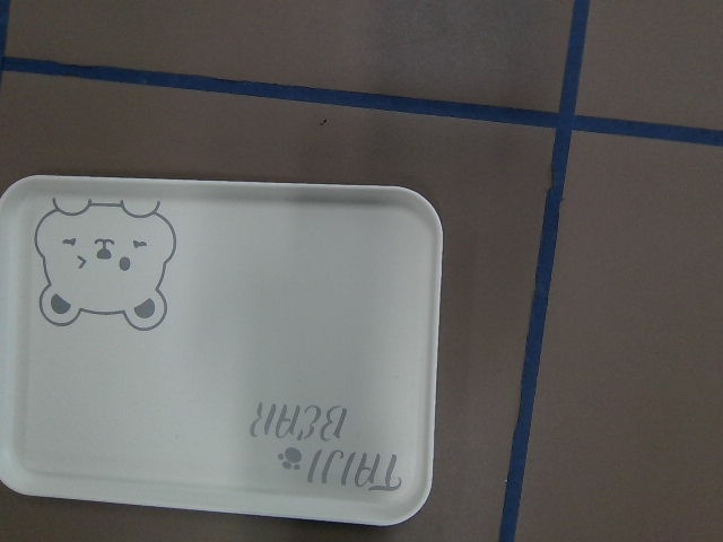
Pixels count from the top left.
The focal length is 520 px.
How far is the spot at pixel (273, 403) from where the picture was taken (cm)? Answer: It's 35.9cm away.
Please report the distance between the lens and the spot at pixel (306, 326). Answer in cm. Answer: I'd say 35.7cm.
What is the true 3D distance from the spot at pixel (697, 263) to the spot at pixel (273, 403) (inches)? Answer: The distance is about 11.7in.
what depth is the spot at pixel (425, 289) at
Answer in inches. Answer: 13.8in from the camera.
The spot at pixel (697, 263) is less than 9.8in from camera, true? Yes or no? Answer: No.
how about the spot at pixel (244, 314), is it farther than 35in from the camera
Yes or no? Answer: No.
